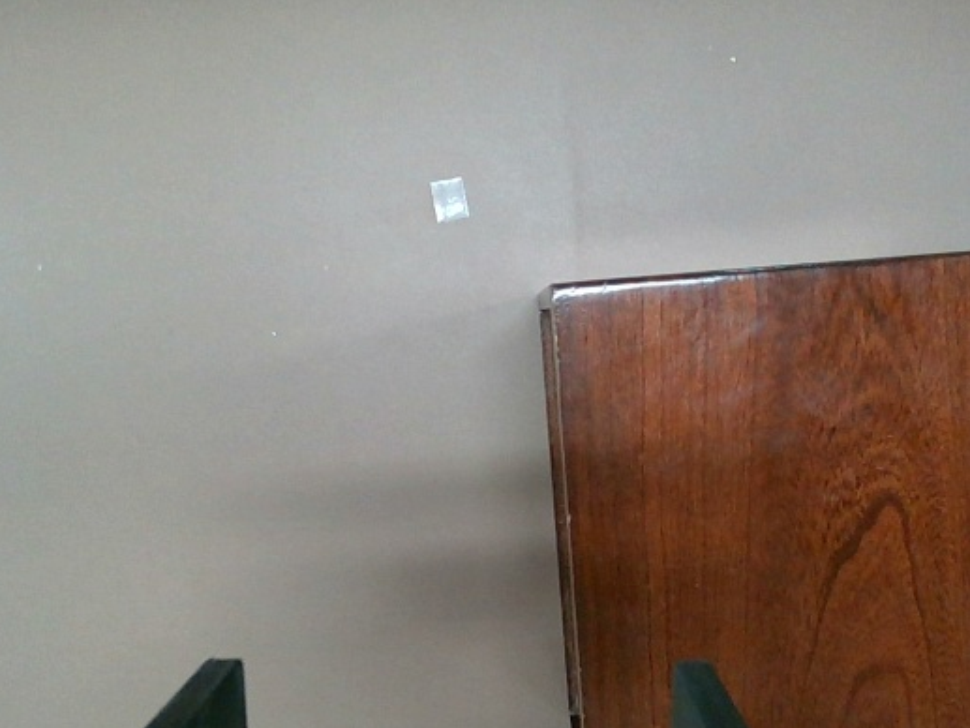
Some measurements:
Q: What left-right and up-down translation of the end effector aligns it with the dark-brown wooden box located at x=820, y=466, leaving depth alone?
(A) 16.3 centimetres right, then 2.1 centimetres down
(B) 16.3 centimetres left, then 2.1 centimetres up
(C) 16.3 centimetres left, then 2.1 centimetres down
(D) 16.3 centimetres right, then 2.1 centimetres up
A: (D)
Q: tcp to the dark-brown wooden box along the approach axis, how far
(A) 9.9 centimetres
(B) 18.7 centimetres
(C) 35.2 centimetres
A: (B)
